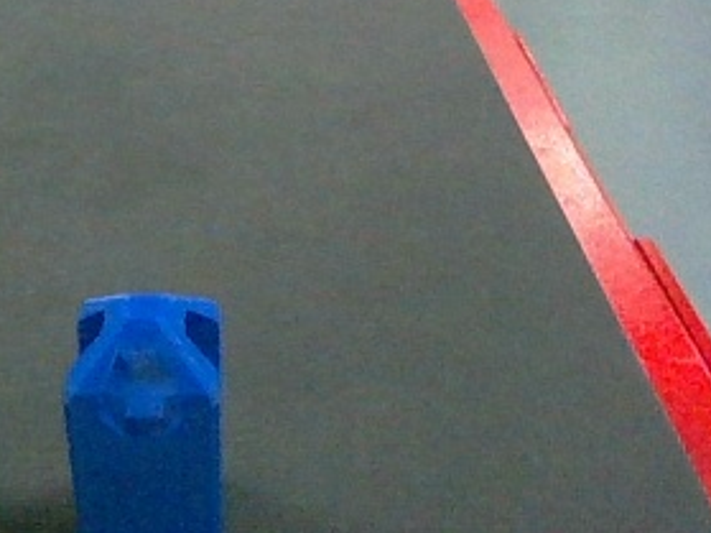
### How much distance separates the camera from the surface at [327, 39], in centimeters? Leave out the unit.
75.0

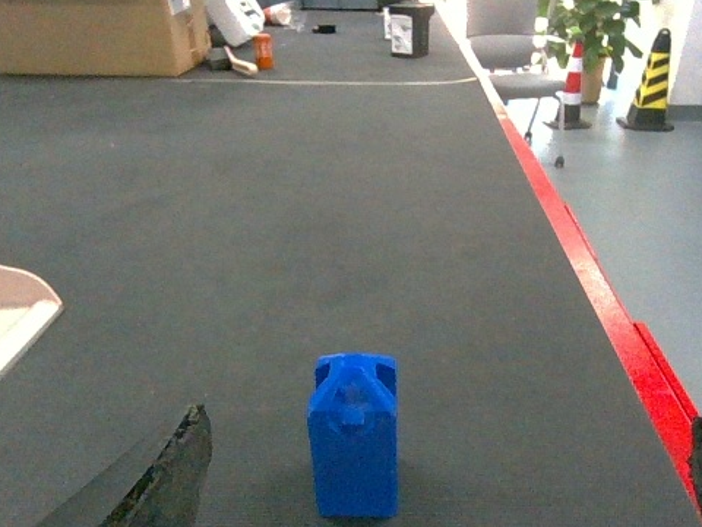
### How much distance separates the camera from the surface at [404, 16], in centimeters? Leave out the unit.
167.3

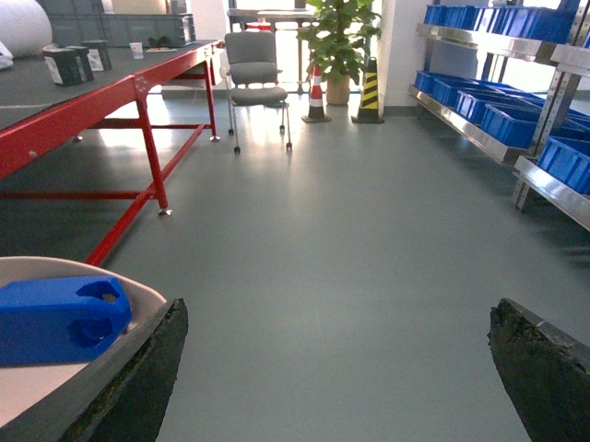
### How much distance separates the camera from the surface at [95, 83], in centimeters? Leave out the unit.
156.4

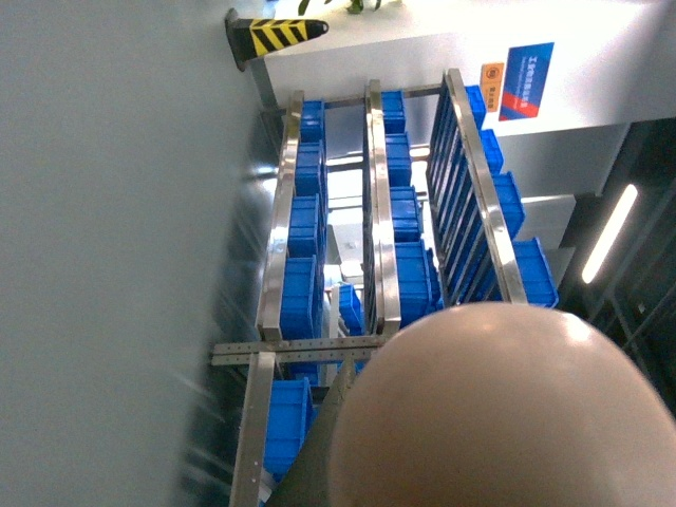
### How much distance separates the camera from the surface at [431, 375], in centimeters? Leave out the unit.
8.6

